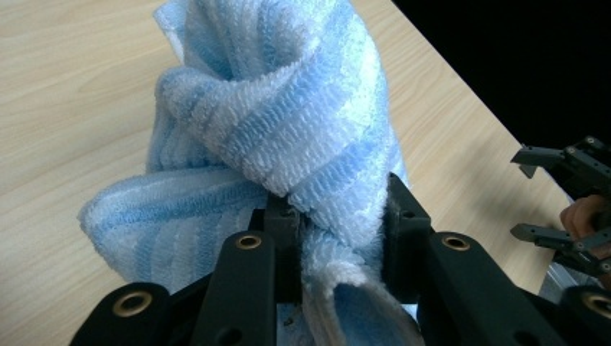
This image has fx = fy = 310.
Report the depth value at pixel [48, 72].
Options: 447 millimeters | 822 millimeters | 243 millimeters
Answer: 243 millimeters
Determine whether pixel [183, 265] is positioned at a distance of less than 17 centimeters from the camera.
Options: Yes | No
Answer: Yes
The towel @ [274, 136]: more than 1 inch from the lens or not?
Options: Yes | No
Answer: Yes
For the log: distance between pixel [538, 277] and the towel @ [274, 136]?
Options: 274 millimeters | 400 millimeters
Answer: 400 millimeters
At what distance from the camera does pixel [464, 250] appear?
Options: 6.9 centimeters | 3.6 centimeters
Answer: 6.9 centimeters
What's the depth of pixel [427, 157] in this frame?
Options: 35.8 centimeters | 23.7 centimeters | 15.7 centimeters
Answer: 35.8 centimeters
